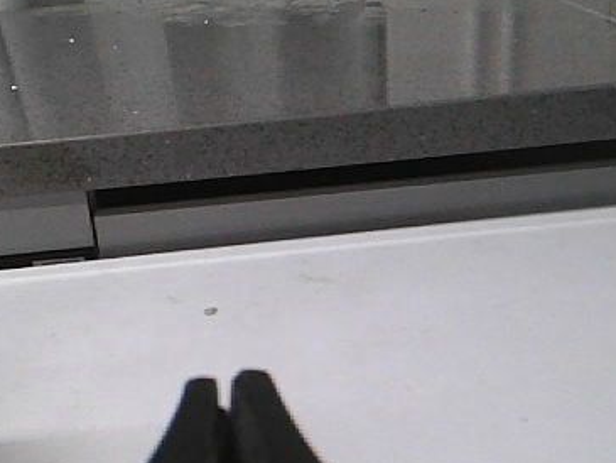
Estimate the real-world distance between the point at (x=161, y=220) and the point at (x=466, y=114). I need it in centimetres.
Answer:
22.8cm
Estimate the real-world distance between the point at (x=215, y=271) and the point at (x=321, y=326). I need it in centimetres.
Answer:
10.6cm
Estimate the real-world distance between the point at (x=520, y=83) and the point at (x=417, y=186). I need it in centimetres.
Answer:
10.1cm
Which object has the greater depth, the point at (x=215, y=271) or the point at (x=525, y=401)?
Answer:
the point at (x=215, y=271)
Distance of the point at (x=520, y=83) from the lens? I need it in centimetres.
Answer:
60.5cm
